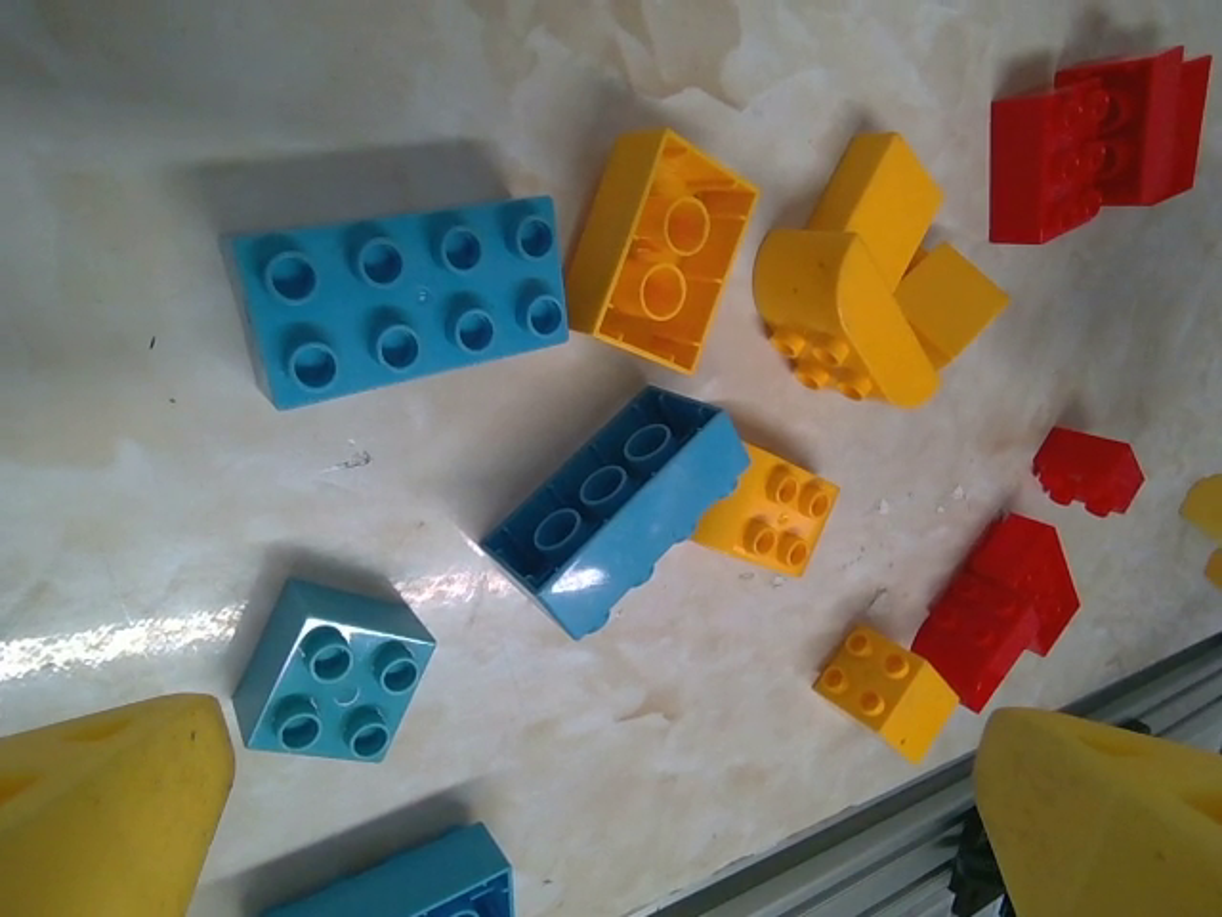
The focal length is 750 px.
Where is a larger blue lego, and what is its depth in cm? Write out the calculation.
Pixel: (587, 535)
Edge pixels: (531, 593), (719, 410)
Apparent size = sqrt((719 - 531)^2 + (593 - 410)^2) = 262 px
Physical size: about 6.2 cm
Depth = focal length * physical size / apparent size = 750 * 6.2 / 262 = 17.7 cm
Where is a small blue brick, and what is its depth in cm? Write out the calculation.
Pixel: (337, 663)
Edge pixels: (297, 752), (366, 599)
Apparent size = sqrt((366 - 297)^2 + (752 - 599)^2) = 168 px
Physical size: about 3.5 cm
Depth = focal length * physical size / apparent size = 750 * 3.5 / 168 = 15.6 cm
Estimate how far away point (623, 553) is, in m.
0.18
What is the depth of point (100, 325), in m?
0.14
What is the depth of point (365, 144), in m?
0.15
